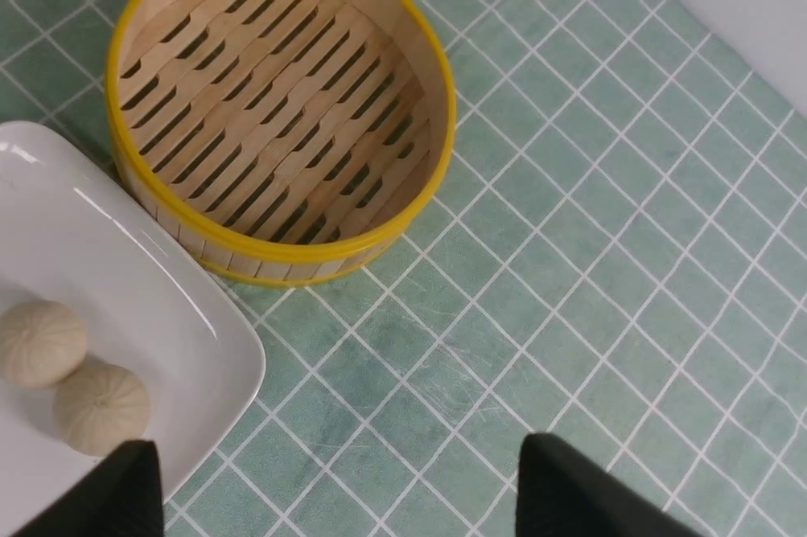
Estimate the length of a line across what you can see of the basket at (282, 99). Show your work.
True size: about 21.3 cm
Opposite edges: (113, 142), (452, 142)
Size in pixels = 452 - 113 = 339 px
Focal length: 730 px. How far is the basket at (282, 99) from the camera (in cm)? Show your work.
Distance = focal length * true size / size in pixels = 730 * 21.3 / 339 = 45.9 cm
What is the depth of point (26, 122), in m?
0.46
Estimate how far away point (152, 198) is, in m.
0.44
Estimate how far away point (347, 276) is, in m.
0.51
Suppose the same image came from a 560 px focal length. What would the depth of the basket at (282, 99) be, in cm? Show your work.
Distance = focal length * true size / size in pixels = 560 * 21.3 / 339 = 35.2 cm
